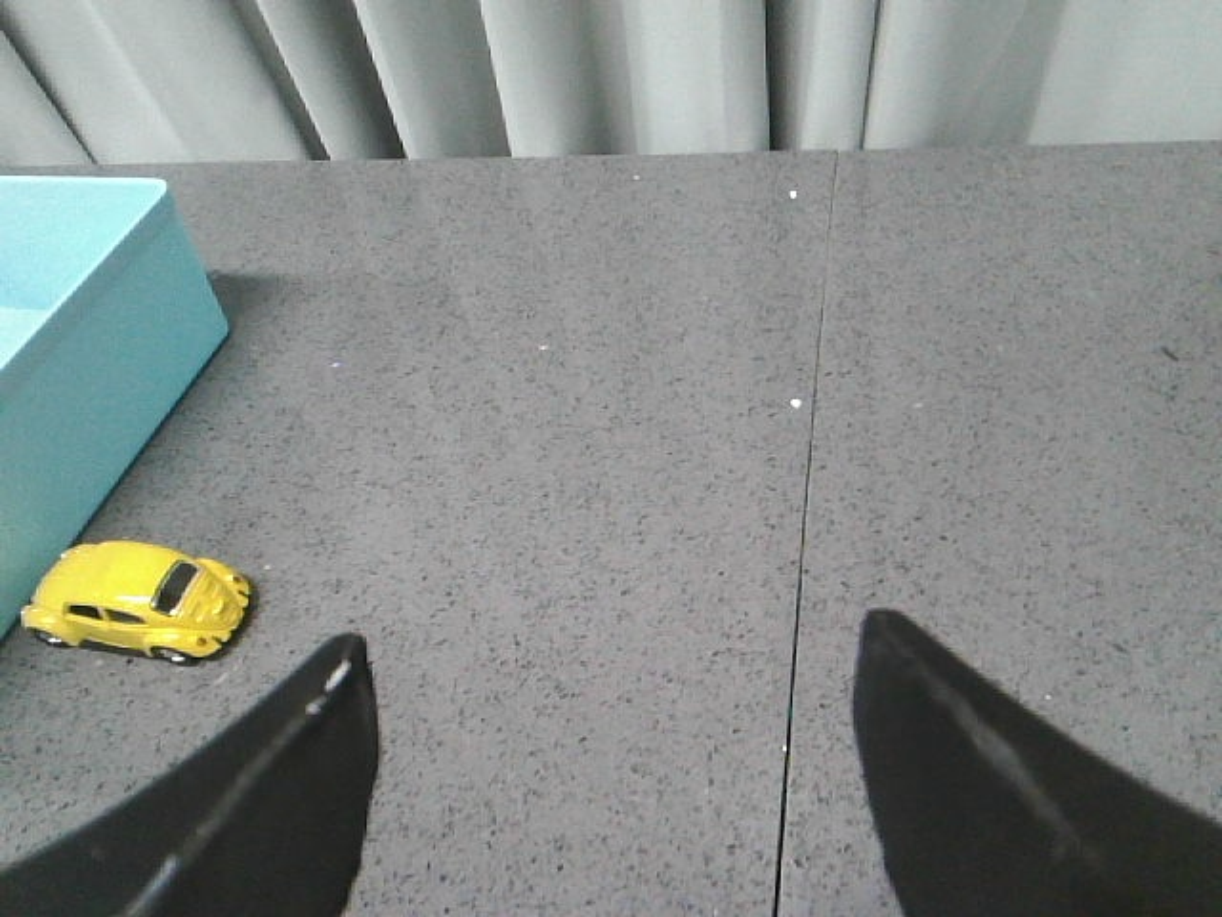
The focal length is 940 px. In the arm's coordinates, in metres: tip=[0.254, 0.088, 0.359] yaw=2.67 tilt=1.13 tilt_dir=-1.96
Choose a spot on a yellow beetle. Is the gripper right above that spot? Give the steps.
Yellow beetle: pixel (163, 602)
Going straight down, the gripper lands: below the image
Error right in the image ~ -0.240 m
Error up in the image ~ 0.176 m
Image right, in the arm's axes = (cos(yaw), sin(yaw)) = (cos(2.67), sin(2.67)) = (-0.891, 0.454)
Image up, in the arm's axes = (-sin(yaw), cos(yaw)) = (-0.454, -0.891)
Move = error right * image right + error up * image up = -0.240 * (-0.891, 0.454) + 0.176 * (-0.454, -0.891) = (0.134, -0.266) m
New position = tip + move = (0.254, 0.088) + (0.134, -0.266) = (0.388, -0.178) m
Length of the move = sqrt(0.134**2 + (-0.266)**2) = 0.298 m
Lined up (within 0.02 m)? 0.298 >= 0.02, so no
